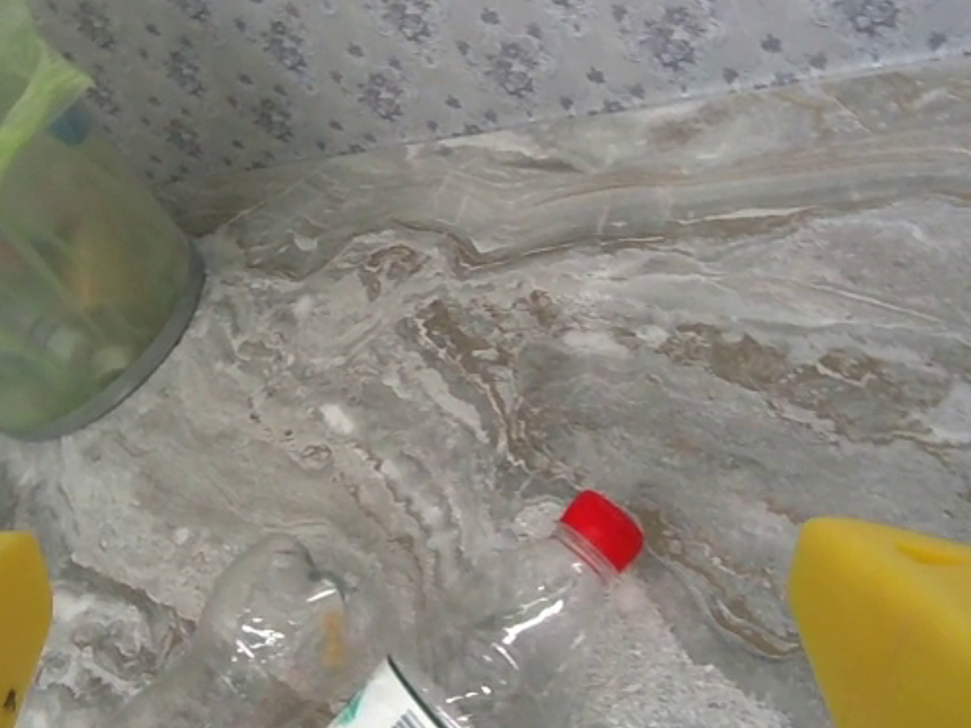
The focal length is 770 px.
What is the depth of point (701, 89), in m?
0.526
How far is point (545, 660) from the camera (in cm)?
31.4
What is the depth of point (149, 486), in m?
0.489
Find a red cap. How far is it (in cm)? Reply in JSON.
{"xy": [592, 515], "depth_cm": 29.9}
